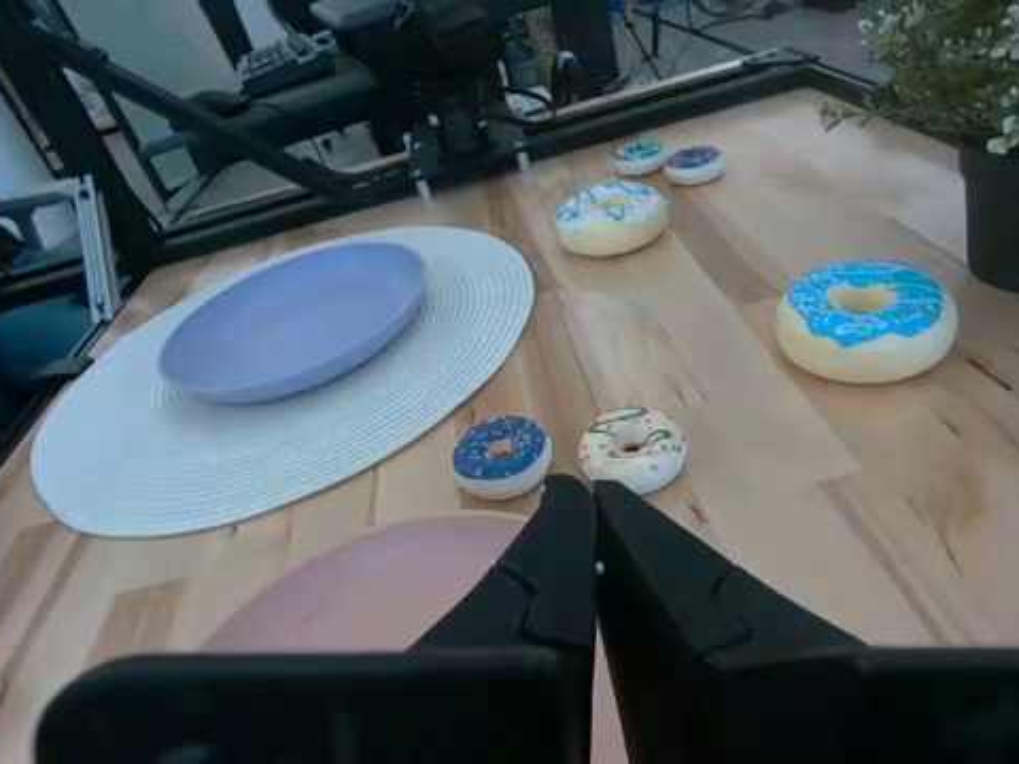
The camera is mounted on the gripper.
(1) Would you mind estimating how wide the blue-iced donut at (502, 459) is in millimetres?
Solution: 46
